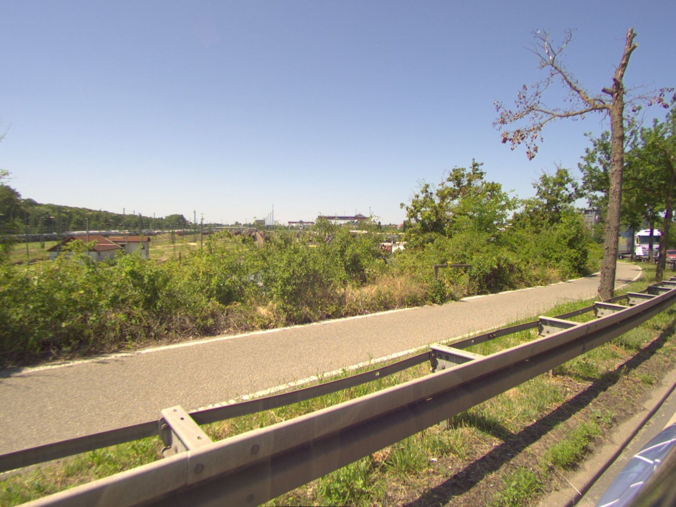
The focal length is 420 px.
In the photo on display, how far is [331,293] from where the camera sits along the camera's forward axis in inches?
311

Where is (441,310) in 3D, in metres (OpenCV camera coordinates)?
(2.02, 1.08, 8.42)

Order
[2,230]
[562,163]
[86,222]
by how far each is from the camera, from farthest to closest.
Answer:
[86,222] → [562,163] → [2,230]

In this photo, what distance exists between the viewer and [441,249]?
13678 mm

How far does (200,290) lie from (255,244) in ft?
3.98

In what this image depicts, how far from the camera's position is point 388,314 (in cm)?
763

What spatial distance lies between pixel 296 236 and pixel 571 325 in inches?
199

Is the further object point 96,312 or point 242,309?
point 242,309

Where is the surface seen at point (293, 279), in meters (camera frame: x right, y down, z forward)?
(-0.78, 0.42, 7.15)

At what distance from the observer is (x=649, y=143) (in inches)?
601

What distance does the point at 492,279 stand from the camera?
40.7 feet

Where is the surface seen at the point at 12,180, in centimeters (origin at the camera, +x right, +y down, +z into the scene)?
(-393, -85, 481)

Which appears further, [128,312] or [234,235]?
[234,235]

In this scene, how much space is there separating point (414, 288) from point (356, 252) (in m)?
1.46

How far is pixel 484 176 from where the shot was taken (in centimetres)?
2739

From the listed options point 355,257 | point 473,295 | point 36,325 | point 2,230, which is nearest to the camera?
point 2,230

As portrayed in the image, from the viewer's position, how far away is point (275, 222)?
328 inches

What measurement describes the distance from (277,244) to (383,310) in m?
2.39

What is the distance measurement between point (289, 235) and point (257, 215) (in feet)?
5.56

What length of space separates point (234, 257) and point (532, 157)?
6.61m

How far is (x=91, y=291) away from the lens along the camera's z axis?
5.05m

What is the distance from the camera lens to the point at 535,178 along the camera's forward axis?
30970 millimetres

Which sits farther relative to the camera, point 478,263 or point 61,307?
point 478,263
